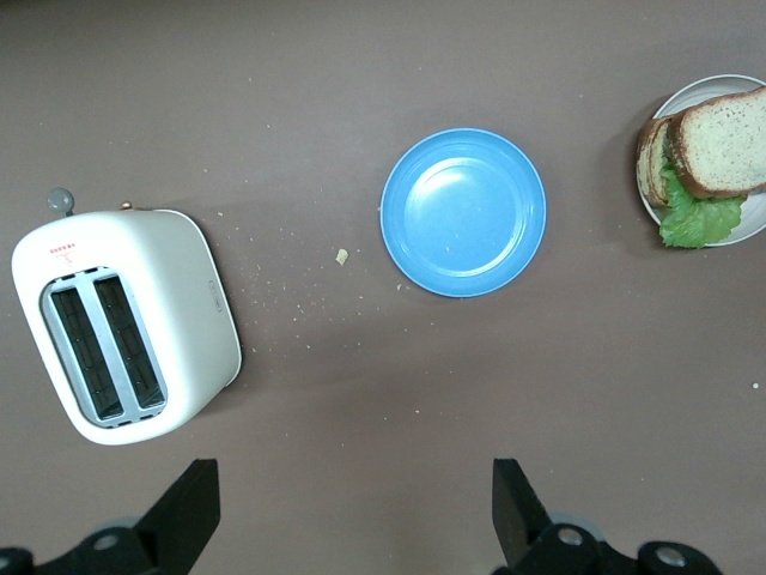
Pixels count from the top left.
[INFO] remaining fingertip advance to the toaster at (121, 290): 29 cm.
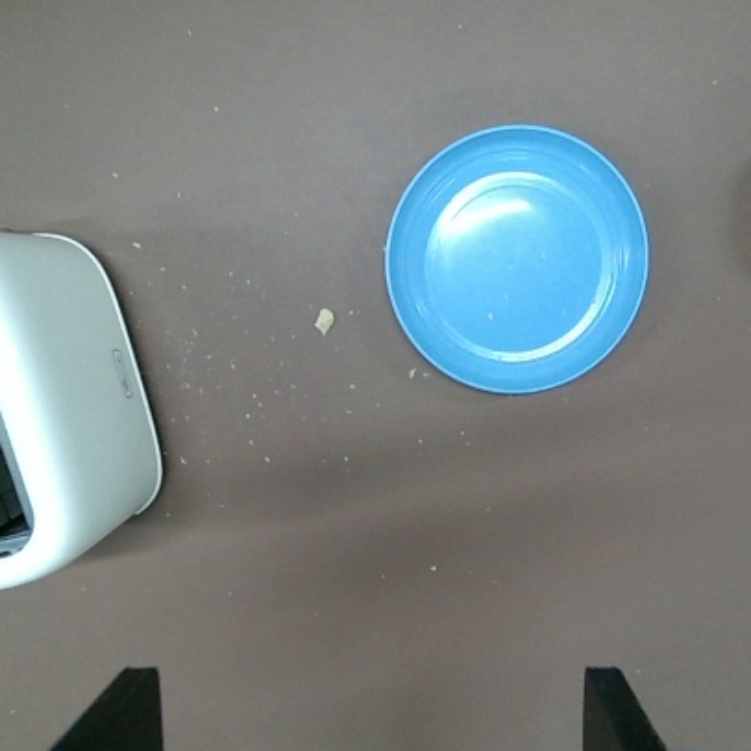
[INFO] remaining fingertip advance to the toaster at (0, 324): 26 cm.
